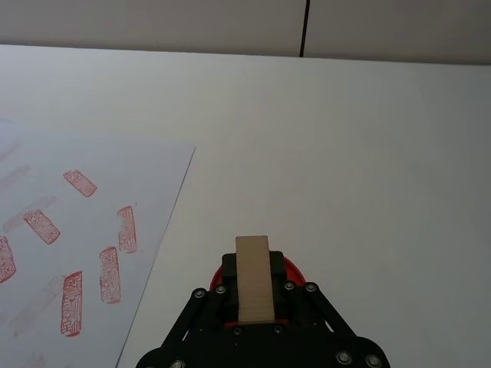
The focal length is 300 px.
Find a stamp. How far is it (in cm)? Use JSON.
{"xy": [110, 280], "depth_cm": 20.6}
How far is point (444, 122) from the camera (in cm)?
32.3
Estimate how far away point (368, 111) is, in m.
0.327
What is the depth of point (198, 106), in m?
0.326
